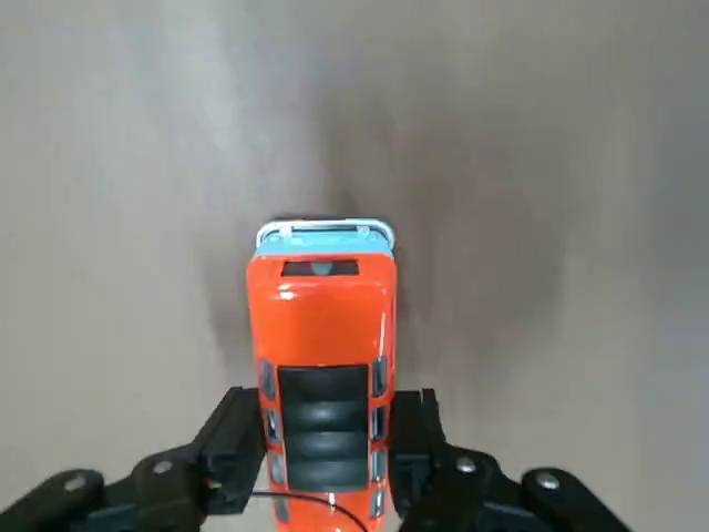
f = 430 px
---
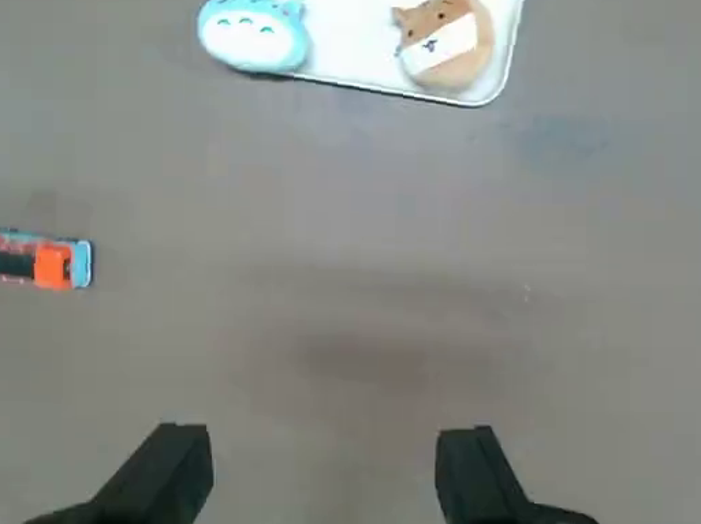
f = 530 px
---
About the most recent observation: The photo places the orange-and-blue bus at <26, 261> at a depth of 54.9 centimetres.
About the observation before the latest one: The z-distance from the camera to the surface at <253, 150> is 15.6 centimetres.
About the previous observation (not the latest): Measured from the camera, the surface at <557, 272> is 17.5 centimetres away.
